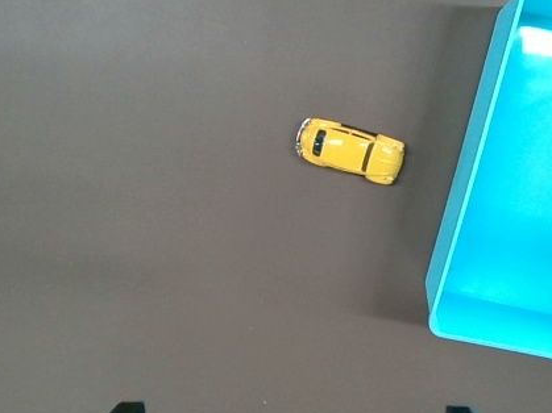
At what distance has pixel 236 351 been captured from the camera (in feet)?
1.95

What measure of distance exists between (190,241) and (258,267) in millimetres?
81

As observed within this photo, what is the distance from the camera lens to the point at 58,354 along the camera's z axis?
2.057 feet

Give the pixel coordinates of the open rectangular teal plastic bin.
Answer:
[468, 211]

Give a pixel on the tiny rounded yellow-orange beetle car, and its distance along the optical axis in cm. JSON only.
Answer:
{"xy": [349, 150], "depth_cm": 49.9}

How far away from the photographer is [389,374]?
574 mm

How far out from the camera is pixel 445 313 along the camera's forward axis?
490 mm

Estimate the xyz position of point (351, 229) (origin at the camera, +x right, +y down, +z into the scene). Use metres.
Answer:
(0.082, 0.025, 0.547)

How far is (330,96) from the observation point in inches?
20.59

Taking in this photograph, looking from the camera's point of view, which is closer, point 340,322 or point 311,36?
point 311,36

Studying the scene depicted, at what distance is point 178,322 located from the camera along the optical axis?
59.7 cm

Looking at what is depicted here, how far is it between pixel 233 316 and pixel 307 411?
14.8 cm

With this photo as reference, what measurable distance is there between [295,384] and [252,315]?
0.330 ft

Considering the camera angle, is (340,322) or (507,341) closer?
(507,341)

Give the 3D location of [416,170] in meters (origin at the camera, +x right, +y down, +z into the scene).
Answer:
(0.148, -0.038, 0.525)

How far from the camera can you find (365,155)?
499mm

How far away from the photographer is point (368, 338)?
1.868 ft

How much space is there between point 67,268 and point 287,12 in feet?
1.22
